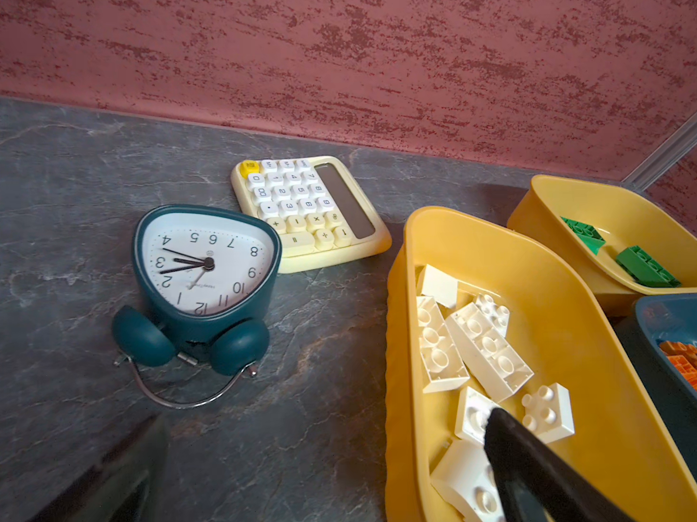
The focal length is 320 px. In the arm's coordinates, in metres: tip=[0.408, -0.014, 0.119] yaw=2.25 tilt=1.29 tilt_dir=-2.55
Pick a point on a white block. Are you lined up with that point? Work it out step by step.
White block: at (547, 420)
Spot straight below the gripper: (272, 499)
Gap right in the picture ≈ 0.179 m
Gap up in the picture ≈ 0.045 m
Picture right, in the arm's axes = (cos(yaw), sin(yaw)) = (cos(2.25), sin(2.25)) = (-0.628, 0.778)
Picture up, in the arm's axes = (-sin(yaw), cos(yaw)) = (-0.778, -0.628)
Move = gap right * picture right + gap up * picture up = 0.179 * (-0.628, 0.778) + 0.045 * (-0.778, -0.628) = (-0.147, 0.111) m
Target = tip + move = (0.408, -0.014) + (-0.147, 0.111) = (0.261, 0.097) m
Length of the move = sqrt((-0.147)^2 + 0.111^2) = 0.184 m
Lined up (within 0.02 m)? 0.184 >= 0.02, so no
